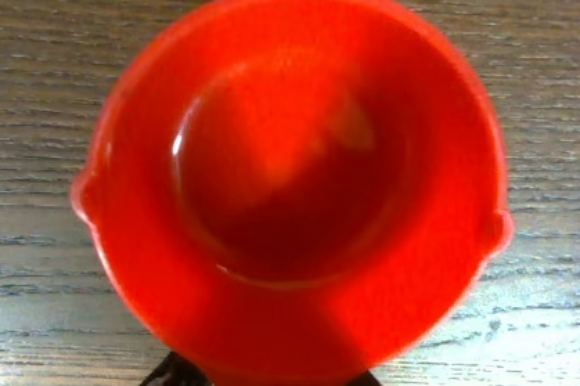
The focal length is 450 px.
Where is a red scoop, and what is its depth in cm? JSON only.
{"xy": [288, 193], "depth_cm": 8.8}
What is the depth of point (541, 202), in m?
0.096
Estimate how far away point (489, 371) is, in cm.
10.7
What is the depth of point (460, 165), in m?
0.075
